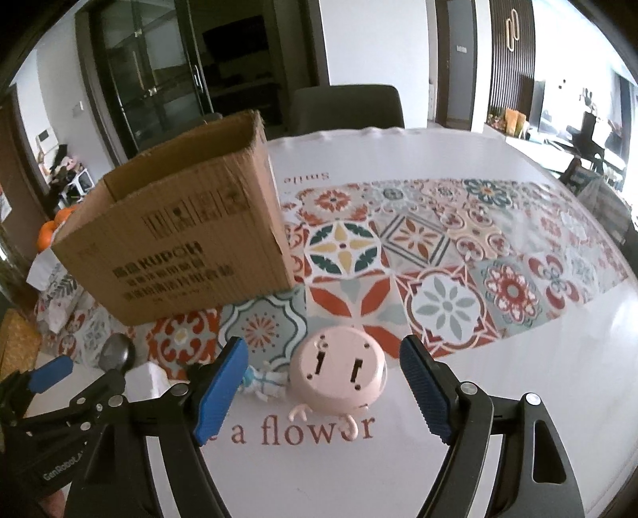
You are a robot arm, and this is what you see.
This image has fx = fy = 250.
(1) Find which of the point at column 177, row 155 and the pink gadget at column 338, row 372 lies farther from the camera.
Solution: the point at column 177, row 155
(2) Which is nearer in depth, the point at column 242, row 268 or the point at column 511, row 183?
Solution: the point at column 242, row 268
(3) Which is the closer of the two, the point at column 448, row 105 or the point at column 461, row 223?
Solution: the point at column 461, row 223
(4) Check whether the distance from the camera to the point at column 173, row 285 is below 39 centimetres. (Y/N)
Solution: Y
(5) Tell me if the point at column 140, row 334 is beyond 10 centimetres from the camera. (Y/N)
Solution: Y
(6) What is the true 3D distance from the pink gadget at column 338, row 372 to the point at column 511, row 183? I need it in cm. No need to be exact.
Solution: 48 centimetres
